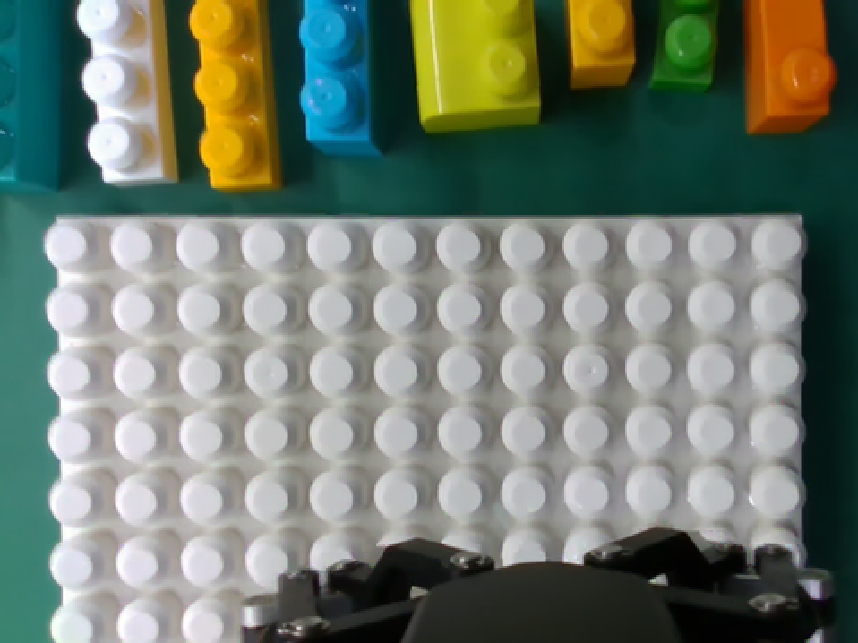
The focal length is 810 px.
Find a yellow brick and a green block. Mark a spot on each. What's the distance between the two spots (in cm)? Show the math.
Yellow brick: pixel (475, 34), depth ≈ 40.0 cm
Green block: pixel (686, 33), depth ≈ 40.4 cm
Difference in the image plane ≈ 10.5 cm
Depth difference = 40.4 − 40.0 = 0.4 cm
Distance = √(difference in the image plane² + depth difference²) = √(10.5² + 0.4²) = 10.5 cm
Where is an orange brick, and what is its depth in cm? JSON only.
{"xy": [789, 65], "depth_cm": 38.9}
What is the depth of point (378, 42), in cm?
42.7
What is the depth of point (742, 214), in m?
0.45
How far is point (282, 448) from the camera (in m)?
0.40
